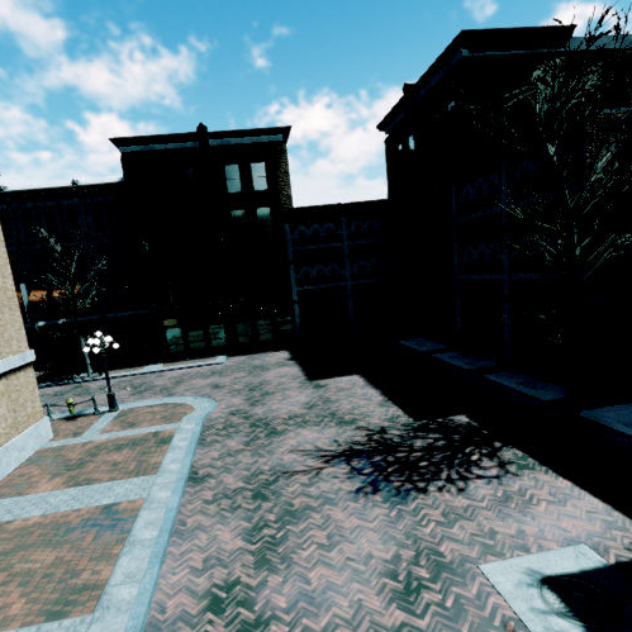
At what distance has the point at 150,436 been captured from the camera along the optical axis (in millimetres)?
14337

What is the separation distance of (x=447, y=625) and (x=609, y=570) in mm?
3016

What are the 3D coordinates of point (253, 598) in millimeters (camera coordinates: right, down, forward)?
(-1071, 4857, 6568)

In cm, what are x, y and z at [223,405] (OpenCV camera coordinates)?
(-412, 404, 1753)

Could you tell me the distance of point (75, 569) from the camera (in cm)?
749

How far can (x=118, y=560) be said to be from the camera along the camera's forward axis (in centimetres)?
761

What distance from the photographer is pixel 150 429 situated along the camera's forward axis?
588 inches

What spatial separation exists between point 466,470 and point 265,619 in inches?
246

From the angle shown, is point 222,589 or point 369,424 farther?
point 369,424

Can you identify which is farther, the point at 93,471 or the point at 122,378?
the point at 122,378

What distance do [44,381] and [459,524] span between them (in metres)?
27.9

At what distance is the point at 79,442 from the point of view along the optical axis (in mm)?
14310

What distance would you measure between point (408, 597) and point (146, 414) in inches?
541

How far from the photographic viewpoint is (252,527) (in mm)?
8562

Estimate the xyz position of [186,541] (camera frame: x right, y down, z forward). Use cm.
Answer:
(-278, 486, 826)

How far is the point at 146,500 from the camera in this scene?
32.1ft

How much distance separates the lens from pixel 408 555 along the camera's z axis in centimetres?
732

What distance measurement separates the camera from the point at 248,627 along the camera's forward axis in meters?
5.99

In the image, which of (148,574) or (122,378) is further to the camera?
(122,378)

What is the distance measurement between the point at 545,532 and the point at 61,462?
13.8 m

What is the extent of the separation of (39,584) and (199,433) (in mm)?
7255

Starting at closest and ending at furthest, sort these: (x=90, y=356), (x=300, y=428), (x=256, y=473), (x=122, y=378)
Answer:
(x=256, y=473), (x=300, y=428), (x=122, y=378), (x=90, y=356)

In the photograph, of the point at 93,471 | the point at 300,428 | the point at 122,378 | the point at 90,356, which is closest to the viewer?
the point at 93,471
